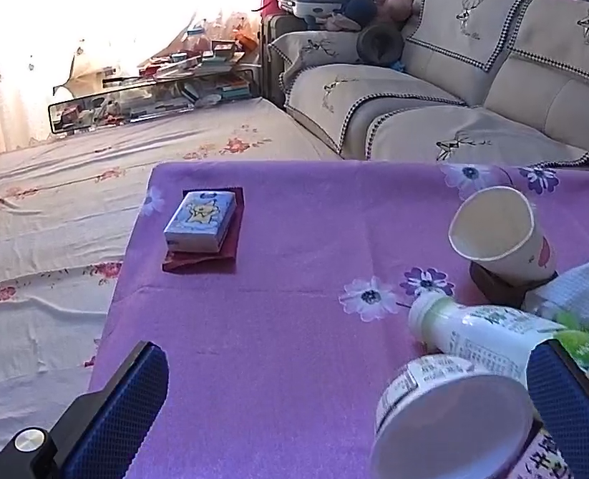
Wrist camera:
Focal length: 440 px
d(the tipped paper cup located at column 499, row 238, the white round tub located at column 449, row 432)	18 cm
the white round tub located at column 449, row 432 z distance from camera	21 cm
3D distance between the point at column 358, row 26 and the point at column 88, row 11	160 cm
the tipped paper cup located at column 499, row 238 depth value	33 cm
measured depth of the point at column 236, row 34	264 cm
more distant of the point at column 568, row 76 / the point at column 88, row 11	the point at column 88, row 11
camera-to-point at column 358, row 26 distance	211 cm
